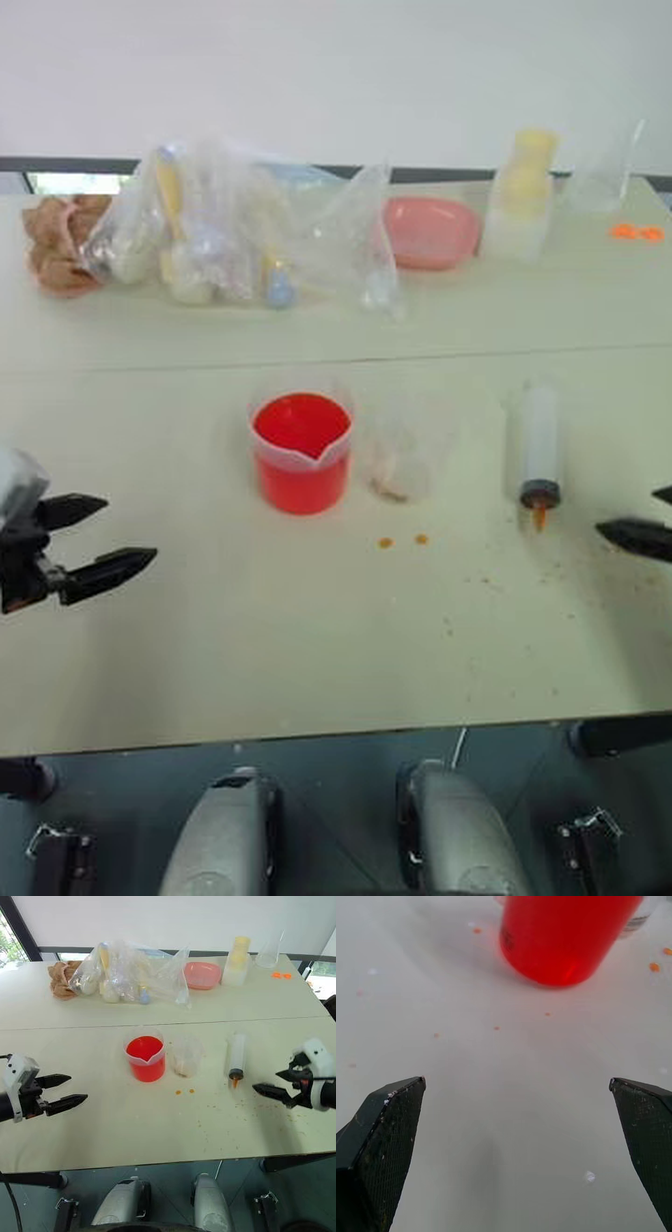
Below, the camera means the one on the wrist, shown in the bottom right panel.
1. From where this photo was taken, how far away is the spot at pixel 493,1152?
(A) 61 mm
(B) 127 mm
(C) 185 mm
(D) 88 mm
(B)
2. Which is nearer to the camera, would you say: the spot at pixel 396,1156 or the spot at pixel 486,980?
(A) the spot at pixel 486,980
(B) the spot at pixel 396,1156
(B)
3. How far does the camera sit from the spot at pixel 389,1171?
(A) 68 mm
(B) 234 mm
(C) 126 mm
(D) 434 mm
(A)
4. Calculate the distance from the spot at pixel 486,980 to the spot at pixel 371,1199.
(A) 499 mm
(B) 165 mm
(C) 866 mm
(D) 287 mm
(B)
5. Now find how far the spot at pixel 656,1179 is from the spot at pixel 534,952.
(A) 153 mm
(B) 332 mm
(A)
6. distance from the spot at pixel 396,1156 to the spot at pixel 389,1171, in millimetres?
5 mm.
